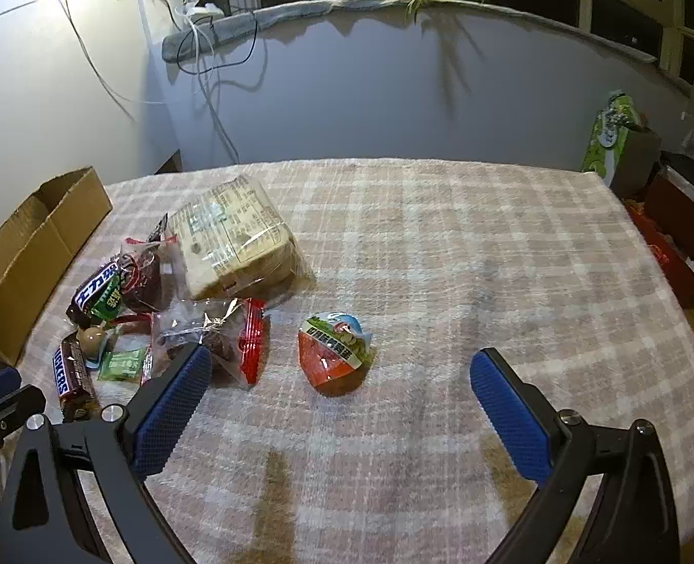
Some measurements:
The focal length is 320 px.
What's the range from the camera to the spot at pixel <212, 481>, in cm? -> around 12.8 centimetres
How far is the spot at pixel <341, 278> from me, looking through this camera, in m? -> around 0.218 metres
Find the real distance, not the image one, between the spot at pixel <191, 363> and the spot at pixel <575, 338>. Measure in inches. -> around 8.4 inches
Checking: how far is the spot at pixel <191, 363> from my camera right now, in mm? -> around 93 millimetres
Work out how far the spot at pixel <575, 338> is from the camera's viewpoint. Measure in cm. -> around 16.6 centimetres
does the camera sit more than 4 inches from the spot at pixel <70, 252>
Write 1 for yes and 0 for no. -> 1
